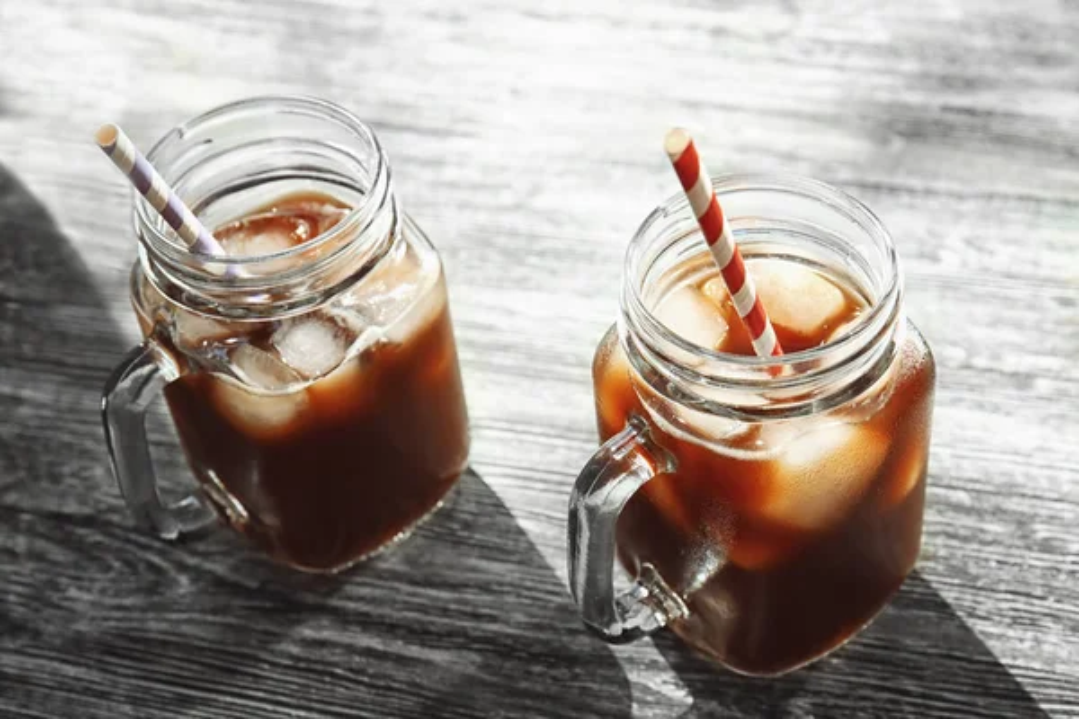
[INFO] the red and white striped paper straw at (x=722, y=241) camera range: 539mm
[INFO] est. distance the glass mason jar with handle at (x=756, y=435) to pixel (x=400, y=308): 111mm
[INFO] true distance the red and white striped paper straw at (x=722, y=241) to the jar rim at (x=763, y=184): 69mm
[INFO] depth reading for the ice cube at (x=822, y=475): 573mm
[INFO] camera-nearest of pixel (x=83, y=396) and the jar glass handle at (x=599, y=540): the jar glass handle at (x=599, y=540)
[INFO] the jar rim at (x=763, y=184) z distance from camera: 603mm
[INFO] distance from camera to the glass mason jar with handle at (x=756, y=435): 566mm
